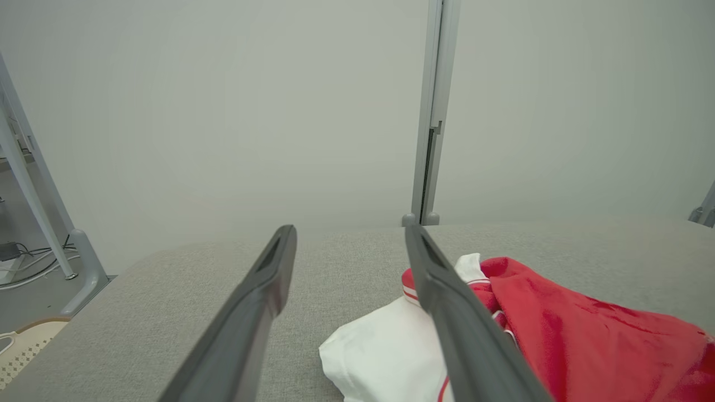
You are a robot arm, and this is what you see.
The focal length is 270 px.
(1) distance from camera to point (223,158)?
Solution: 69.9 centimetres.
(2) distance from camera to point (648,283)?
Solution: 31.9 centimetres.
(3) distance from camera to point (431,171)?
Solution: 76.4 centimetres.
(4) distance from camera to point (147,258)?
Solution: 44.7 centimetres.
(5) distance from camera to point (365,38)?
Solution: 60.8 centimetres.
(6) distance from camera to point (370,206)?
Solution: 79.3 centimetres.
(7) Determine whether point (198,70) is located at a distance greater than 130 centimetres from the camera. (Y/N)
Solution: N.
